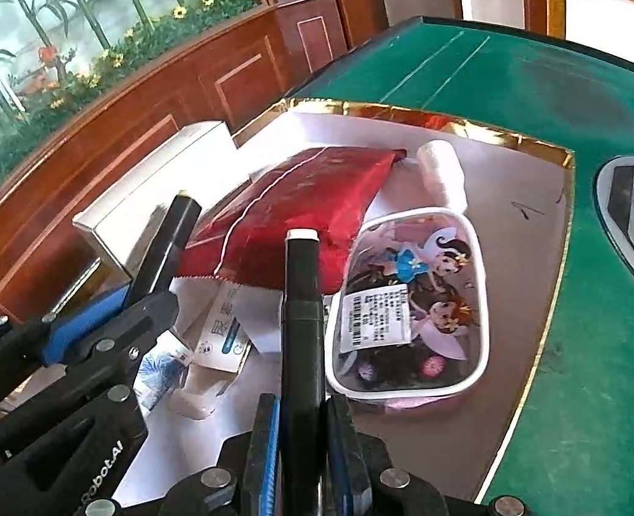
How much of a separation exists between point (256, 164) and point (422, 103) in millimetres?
176

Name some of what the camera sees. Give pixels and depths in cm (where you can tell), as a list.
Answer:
- white roll [438, 164]: 21.9 cm
- clear cartoon-print pouch [408, 314]

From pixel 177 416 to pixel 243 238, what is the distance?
0.095m

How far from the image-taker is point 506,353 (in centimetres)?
15.7

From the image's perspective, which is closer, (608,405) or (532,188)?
(608,405)

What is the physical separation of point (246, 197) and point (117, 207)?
6.8cm

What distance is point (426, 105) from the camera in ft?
1.083

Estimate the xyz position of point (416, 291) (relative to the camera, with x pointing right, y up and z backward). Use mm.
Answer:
(42, -14, -155)

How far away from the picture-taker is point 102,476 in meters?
0.070

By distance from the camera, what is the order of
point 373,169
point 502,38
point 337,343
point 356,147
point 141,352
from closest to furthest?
point 141,352
point 337,343
point 373,169
point 356,147
point 502,38

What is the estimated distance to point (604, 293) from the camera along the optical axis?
0.168 meters

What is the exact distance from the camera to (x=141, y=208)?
173 mm

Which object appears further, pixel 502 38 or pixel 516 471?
pixel 502 38

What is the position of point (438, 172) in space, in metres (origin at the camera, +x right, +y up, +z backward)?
(0.074, 0.053, -0.216)

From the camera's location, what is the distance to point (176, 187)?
0.189 m

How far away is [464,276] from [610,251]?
0.127 meters

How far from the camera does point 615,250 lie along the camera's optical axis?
0.603ft

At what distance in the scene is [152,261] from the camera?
15.4 centimetres
